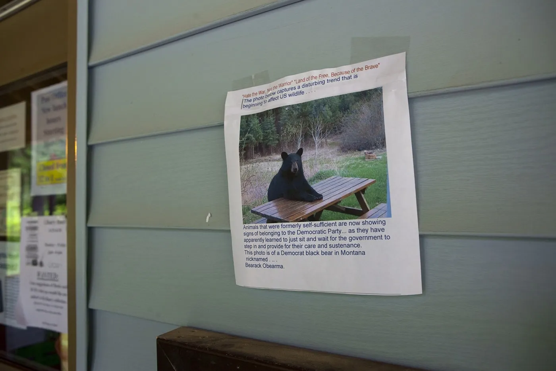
Quick check: the white paper sign @ (324, 181) wider than 5.4 in? Yes or no?
Answer: Yes.
How far back from the lens is the white paper sign @ (324, 181)? I need it in inches. Number only.
Answer: 19.4
